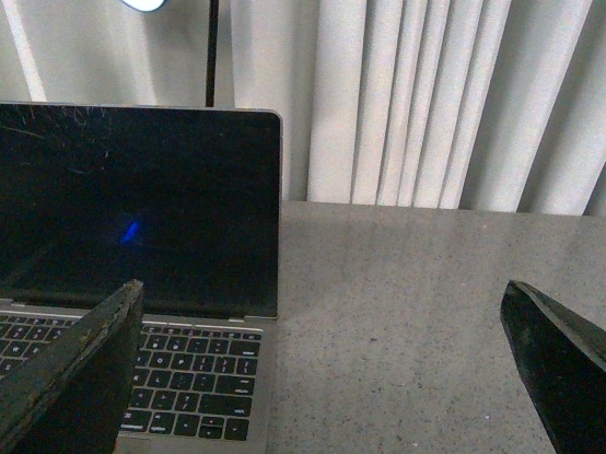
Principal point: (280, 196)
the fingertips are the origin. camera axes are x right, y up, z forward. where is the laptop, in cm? -18.4, 1.8, 27.0
